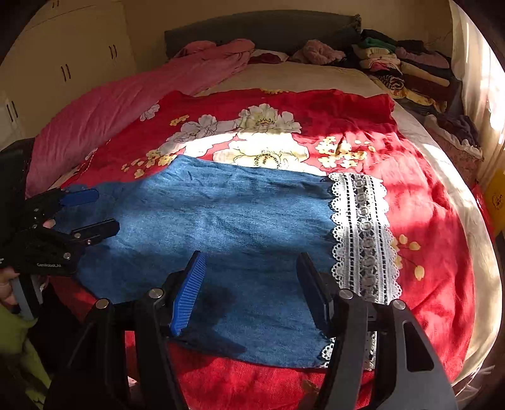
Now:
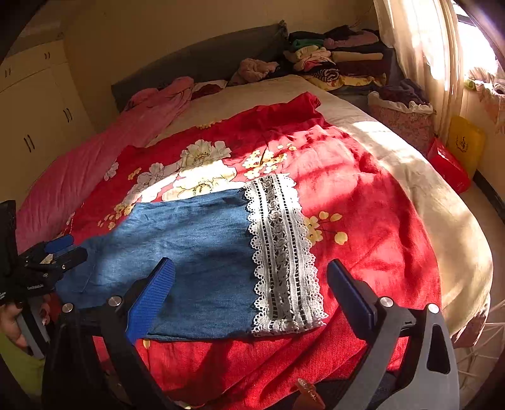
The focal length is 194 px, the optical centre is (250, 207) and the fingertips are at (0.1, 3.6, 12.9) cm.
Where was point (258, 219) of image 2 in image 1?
[345, 223]
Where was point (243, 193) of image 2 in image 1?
[329, 184]
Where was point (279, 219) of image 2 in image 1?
[370, 232]
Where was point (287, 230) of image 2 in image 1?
[377, 247]
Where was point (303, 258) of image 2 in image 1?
[391, 288]
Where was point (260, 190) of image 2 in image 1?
[349, 189]
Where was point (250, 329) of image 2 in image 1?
[319, 363]
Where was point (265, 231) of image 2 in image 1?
[352, 241]
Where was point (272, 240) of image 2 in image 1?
[358, 255]
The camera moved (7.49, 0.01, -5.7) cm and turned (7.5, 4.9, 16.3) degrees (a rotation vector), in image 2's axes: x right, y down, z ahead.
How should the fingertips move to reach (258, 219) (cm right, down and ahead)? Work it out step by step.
Match in image 1: (345, 223)
Lens distortion: too large to triangulate
Depth ≈ 24.3 cm
Right of the camera = (x - centre x) · depth / focal length = (258 - 250) · 24.3 / 194 = 1.0 cm
Down from the camera = (y - centre y) · depth / focal length = (219 - 207) · 24.3 / 194 = 1.5 cm
From the fingertips = (right, down, depth) - fingertips = (1.0, 1.5, 24.3) - (0.1, 3.6, 12.9) = (0.9, -2.1, 11.4) cm
Would the fingertips close on that exact spot? no
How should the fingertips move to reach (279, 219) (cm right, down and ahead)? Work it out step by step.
Match in image 1: (370, 232)
Lens distortion: too large to triangulate
Depth ≈ 22.9 cm
Right of the camera = (x - centre x) · depth / focal length = (279 - 250) · 22.9 / 194 = 3.4 cm
Down from the camera = (y - centre y) · depth / focal length = (219 - 207) · 22.9 / 194 = 1.4 cm
From the fingertips = (right, down, depth) - fingertips = (3.4, 1.4, 22.9) - (0.1, 3.6, 12.9) = (3.3, -2.2, 10.0) cm
Would the fingertips close on that exact spot? no
